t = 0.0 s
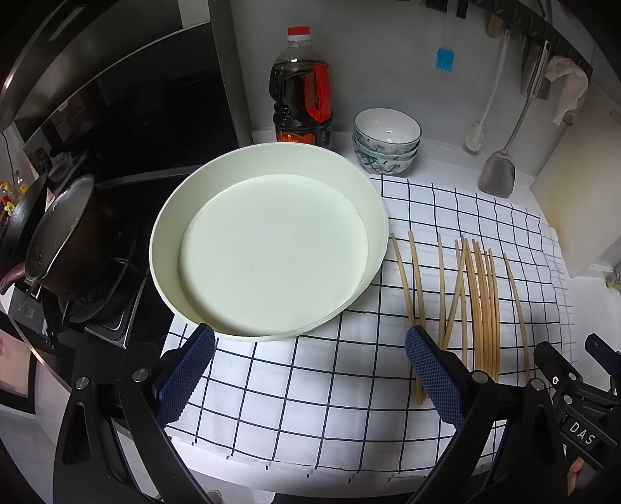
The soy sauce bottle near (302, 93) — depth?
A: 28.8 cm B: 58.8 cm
A: 28.8 cm
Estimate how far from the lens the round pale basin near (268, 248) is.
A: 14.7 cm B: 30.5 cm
B: 30.5 cm
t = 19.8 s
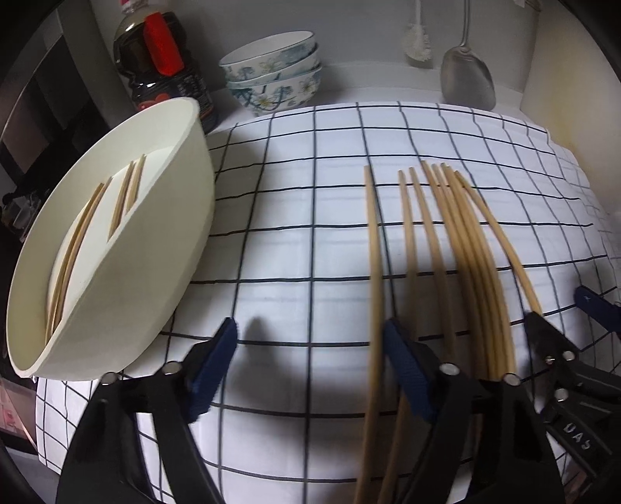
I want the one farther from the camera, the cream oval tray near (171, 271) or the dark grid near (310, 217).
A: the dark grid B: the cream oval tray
A: the dark grid
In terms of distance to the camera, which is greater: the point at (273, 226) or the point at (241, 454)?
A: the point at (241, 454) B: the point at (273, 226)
B: the point at (273, 226)
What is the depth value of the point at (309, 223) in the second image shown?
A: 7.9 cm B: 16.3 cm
B: 16.3 cm
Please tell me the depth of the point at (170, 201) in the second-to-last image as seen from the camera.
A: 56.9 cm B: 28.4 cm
B: 28.4 cm
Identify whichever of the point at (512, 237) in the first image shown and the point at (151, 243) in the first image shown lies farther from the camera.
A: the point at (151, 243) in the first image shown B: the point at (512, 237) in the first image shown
B: the point at (512, 237) in the first image shown
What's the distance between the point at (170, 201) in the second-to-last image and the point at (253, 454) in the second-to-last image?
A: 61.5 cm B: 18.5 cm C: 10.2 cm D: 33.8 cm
D: 33.8 cm
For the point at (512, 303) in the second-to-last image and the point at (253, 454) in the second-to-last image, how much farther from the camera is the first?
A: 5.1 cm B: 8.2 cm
B: 8.2 cm
